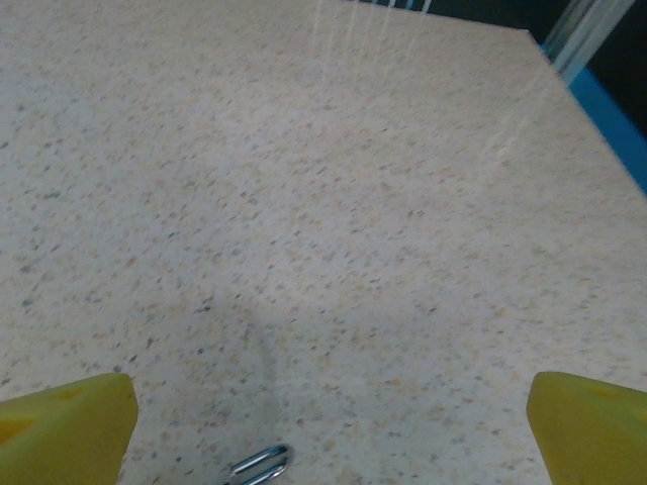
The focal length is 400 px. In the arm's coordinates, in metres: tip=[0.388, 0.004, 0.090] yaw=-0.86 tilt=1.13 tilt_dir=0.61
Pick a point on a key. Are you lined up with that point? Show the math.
Key: at (259, 463)
Where the gripper would land if it went straight down: (291, 455)
Gap right in the picture ≈ -0.012 m
Gap up in the picture ≈ -0.003 m
Picture right, in the arm's axes = (cos(yaw), sin(yaw)) = (cos(-0.86), sin(-0.86)) = (0.652, -0.758)
Picture up, in the arm's axes = (-sin(yaw), cos(yaw)) = (0.758, 0.652)
Move = gap right × picture right + gap up × picture up = -0.012 × (0.652, -0.758) + (-0.003) × (0.758, 0.652) = (-0.010, 0.007) m
Target = tip + move = (0.388, 0.004) + (-0.010, 0.007) = (0.378, 0.011) m
Distance to move = √((-0.010)² + 0.007²) = 0.012 m
Lined up (within 0.02 m)? 0.012 < 0.02, so yes
